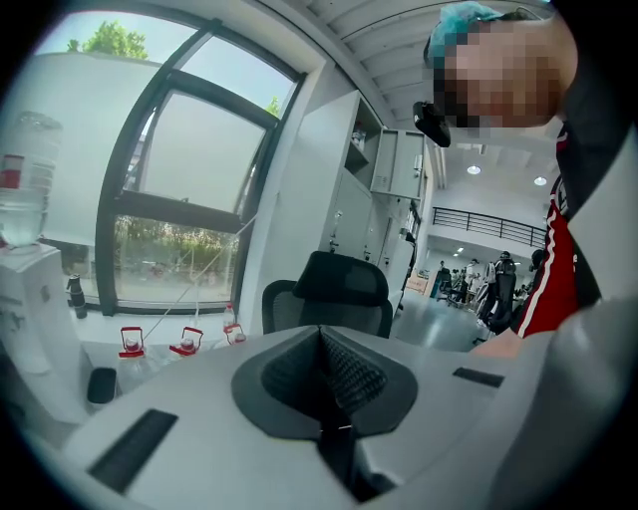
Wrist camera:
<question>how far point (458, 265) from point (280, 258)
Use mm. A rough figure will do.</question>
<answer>6415 mm.</answer>
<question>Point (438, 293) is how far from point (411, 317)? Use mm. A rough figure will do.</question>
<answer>2749 mm.</answer>
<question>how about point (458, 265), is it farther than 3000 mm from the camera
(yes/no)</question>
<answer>Yes.</answer>
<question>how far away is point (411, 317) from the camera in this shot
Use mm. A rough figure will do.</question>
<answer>2431 mm.</answer>
